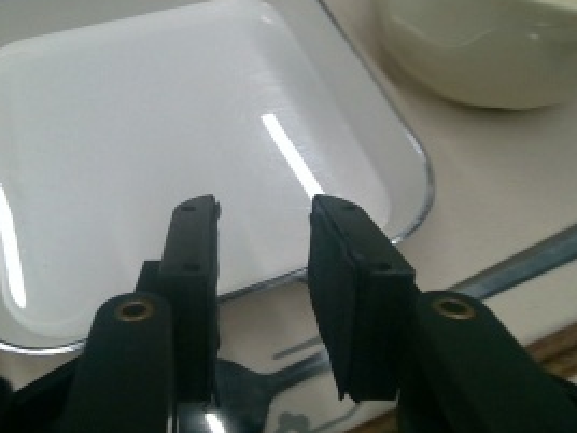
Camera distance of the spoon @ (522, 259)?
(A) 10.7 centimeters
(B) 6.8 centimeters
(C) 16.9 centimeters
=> C
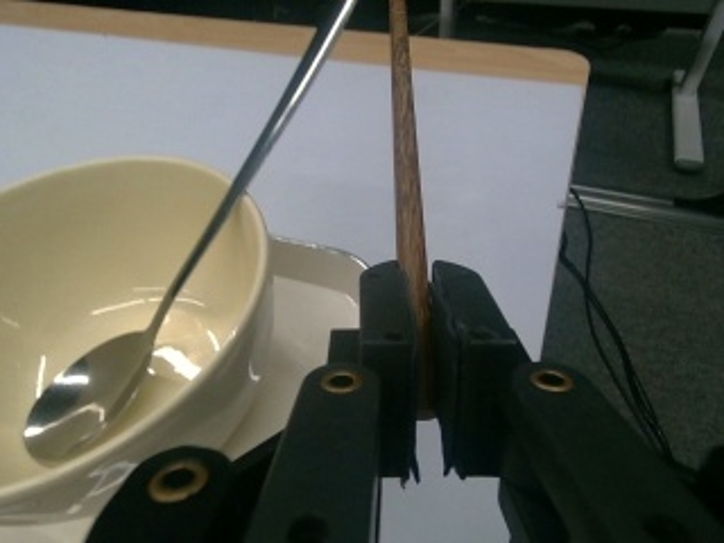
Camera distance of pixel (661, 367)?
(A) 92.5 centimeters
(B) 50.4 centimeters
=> A
